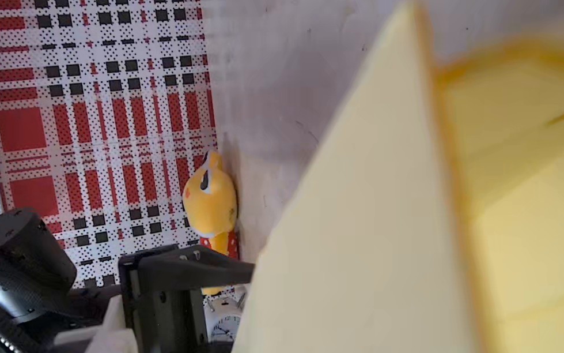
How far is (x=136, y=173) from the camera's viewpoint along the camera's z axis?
72.5cm

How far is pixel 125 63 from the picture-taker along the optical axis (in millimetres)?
709

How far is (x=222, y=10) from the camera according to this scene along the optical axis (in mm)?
546

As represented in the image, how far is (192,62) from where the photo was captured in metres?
0.753

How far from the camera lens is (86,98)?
68.6 centimetres

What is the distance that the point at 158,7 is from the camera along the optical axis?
72.6cm

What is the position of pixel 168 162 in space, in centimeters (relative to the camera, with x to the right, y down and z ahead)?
(-22.7, -2.4, 74.6)

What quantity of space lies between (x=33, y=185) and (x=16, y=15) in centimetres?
27.7

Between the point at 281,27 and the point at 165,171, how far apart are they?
0.458m

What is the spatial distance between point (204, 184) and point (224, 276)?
333mm

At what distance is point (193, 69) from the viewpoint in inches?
29.72

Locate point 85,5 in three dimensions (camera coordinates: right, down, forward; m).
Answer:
(-0.358, -0.287, 0.679)

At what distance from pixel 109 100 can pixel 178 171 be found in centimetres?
18.0

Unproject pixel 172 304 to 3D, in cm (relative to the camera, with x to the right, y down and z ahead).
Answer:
(-7.7, 8.3, 25.5)

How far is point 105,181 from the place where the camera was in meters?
0.705

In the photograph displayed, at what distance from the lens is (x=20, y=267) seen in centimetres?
24.2

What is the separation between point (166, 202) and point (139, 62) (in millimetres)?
255
